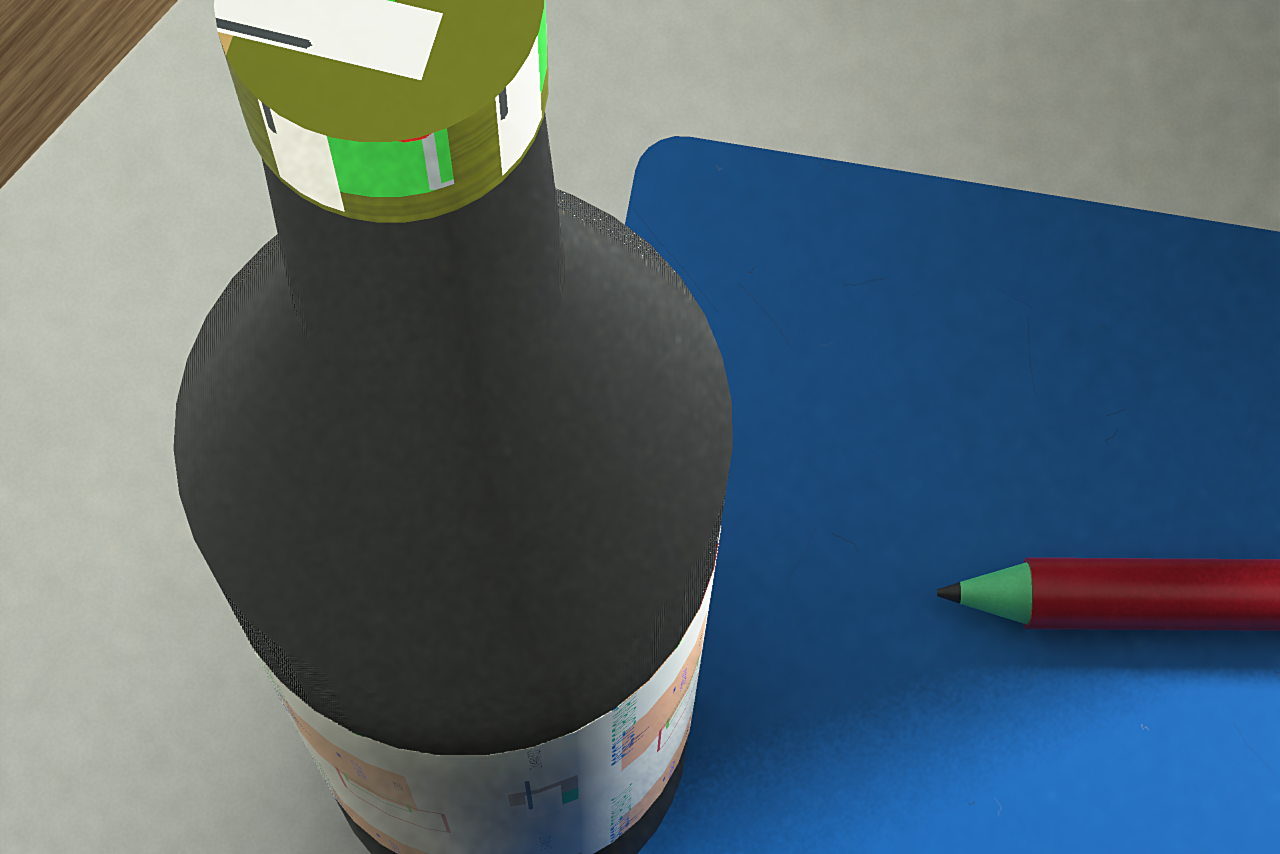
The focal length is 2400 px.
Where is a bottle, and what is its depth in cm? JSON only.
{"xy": [454, 440], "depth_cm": 27.7}
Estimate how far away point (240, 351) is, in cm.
29.6
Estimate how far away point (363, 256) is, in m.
0.24
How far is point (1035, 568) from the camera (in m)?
0.50
